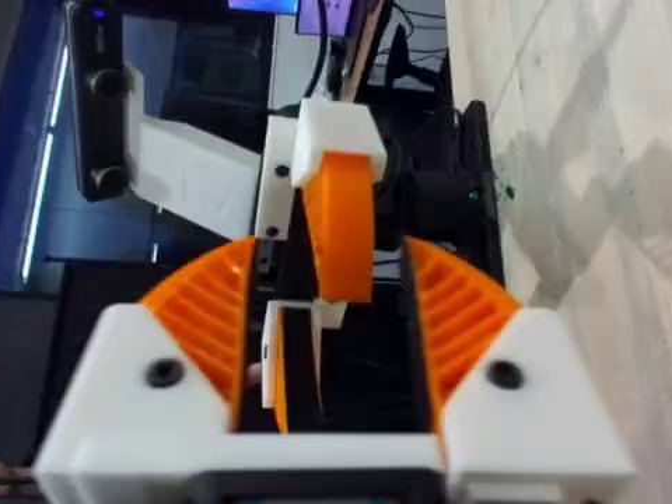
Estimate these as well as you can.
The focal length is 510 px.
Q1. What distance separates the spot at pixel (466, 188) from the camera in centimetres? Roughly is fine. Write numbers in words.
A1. forty-four centimetres

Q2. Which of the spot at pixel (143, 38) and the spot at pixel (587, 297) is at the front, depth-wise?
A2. the spot at pixel (587, 297)

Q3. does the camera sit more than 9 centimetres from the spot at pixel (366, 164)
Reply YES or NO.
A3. YES

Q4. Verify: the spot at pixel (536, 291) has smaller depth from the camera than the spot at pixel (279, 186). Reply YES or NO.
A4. NO

